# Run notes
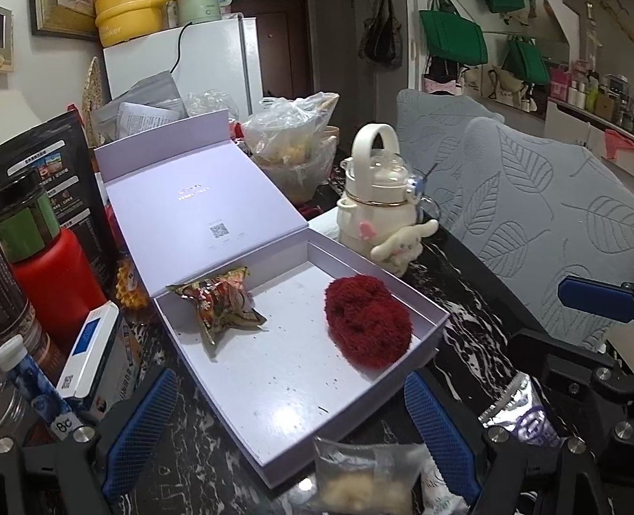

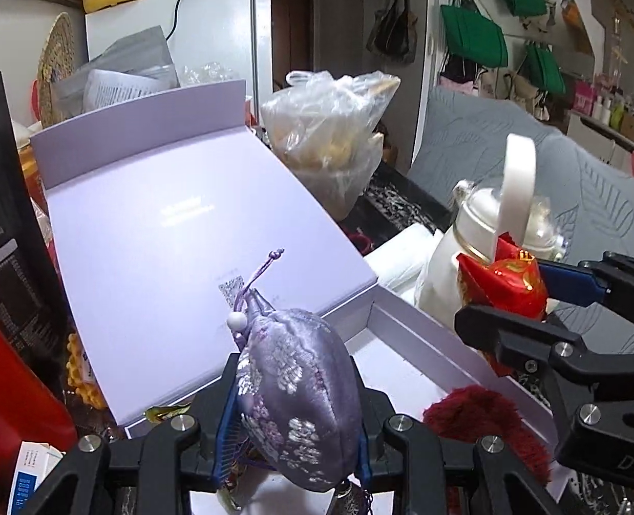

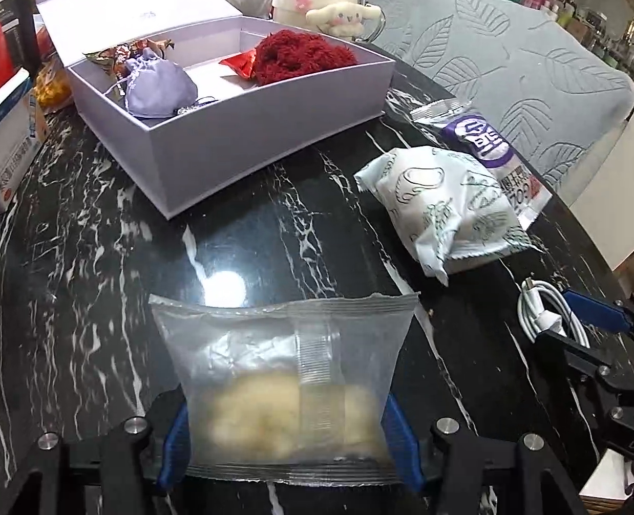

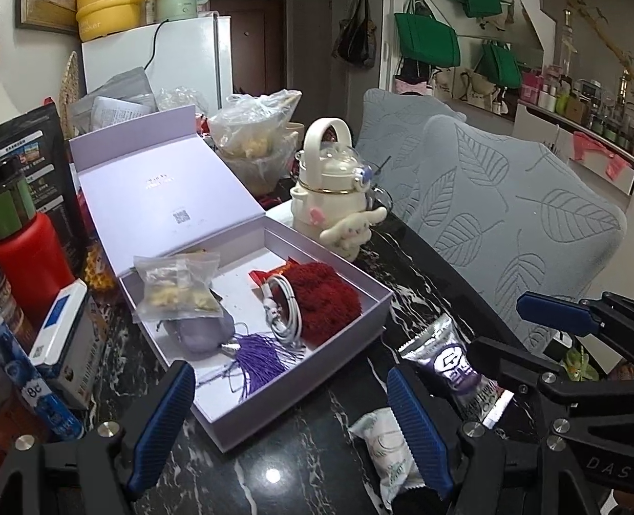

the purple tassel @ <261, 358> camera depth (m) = 0.299
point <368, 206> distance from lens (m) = 0.401
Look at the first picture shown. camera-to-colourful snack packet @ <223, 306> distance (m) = 0.321
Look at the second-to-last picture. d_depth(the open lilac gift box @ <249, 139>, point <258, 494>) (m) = 0.081
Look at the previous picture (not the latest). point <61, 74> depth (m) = 0.217
